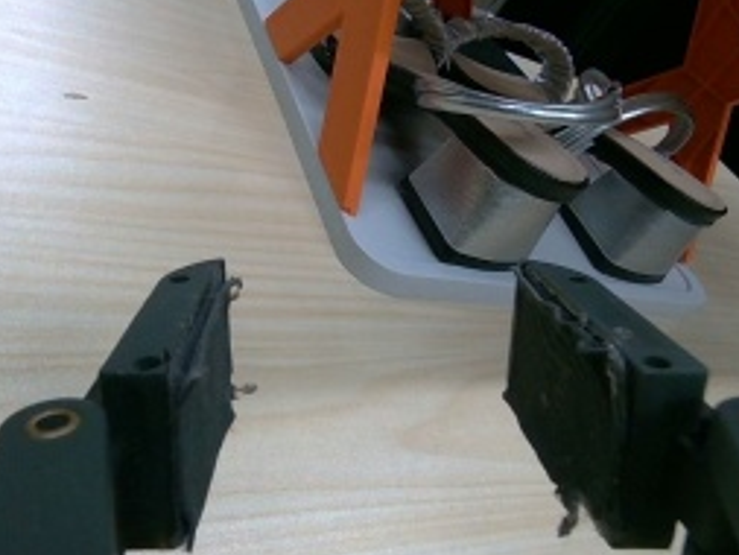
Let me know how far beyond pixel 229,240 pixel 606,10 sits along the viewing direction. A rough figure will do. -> 111cm
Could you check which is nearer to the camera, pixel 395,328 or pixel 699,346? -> pixel 395,328
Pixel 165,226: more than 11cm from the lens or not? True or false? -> true
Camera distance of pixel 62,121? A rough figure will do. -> 22cm
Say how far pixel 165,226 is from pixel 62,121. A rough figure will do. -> 6cm
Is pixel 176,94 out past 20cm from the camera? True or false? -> true
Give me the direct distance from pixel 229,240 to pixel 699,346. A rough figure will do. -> 27cm
